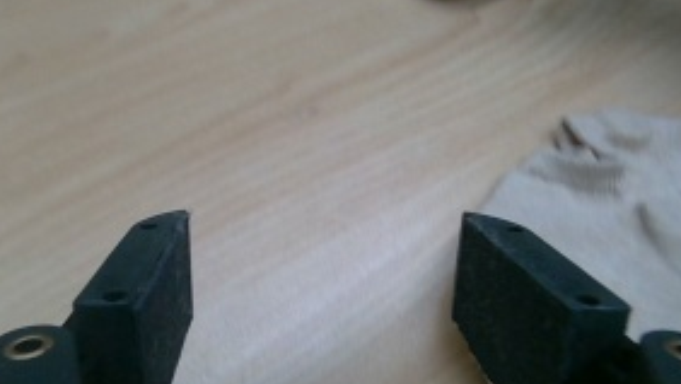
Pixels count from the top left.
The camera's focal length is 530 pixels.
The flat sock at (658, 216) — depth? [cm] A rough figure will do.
Around 20 cm
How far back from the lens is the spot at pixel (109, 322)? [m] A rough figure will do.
Around 0.07 m
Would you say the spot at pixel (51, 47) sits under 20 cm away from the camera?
No
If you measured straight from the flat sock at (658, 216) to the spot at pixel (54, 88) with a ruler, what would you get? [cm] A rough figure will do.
Around 25 cm
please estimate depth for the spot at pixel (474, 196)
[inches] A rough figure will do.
Around 8 in
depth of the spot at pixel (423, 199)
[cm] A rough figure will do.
Around 21 cm
